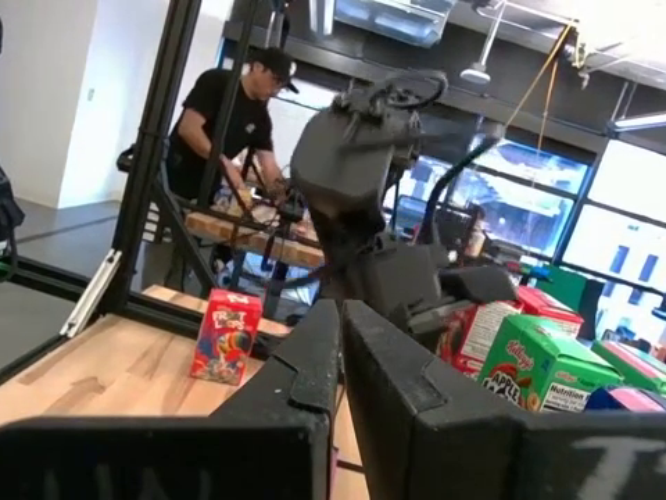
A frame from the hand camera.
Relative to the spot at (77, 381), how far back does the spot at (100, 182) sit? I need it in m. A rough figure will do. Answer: 4.0m.
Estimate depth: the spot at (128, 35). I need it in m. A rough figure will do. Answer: 4.3m.
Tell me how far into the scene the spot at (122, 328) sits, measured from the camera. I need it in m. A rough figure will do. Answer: 0.8m.
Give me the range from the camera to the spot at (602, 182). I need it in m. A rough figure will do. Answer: 4.8m.
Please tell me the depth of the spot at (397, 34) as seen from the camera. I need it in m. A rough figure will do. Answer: 4.4m.
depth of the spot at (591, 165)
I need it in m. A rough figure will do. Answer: 4.7m.
